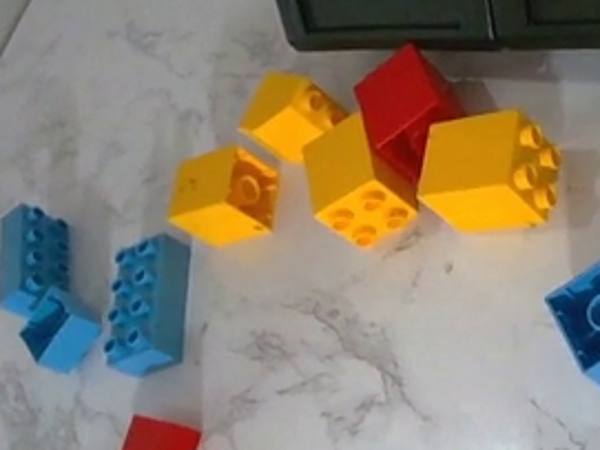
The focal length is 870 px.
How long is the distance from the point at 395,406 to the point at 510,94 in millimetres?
136

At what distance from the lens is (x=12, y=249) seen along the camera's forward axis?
19.89 inches

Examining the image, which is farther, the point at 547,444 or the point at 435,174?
the point at 435,174

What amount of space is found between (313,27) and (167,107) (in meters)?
0.14

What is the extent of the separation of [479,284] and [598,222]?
5.1cm

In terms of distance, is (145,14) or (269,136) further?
(145,14)

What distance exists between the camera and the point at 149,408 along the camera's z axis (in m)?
0.42

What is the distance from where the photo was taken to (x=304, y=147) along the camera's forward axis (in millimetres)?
376

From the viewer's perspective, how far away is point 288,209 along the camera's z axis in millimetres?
416

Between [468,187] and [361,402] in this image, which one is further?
[361,402]

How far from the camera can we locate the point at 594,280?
0.897 feet

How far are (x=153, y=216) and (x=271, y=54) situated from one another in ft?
0.35

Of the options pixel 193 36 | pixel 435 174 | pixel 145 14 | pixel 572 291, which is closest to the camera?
pixel 572 291

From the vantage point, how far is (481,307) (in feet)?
1.05

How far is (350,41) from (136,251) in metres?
0.15

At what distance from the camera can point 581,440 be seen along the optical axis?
27.2 centimetres

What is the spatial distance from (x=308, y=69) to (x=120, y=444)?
0.675 ft

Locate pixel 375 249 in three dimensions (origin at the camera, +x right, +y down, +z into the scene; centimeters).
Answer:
(3.3, 1.1, 36.8)

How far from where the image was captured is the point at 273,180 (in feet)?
1.41

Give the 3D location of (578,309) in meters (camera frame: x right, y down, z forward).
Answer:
(0.091, 0.027, 0.275)

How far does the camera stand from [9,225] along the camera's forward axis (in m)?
0.52

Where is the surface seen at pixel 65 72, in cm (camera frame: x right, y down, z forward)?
(-15.8, -10.4, 63.1)

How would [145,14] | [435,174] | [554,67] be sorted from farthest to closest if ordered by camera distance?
[145,14] > [554,67] > [435,174]
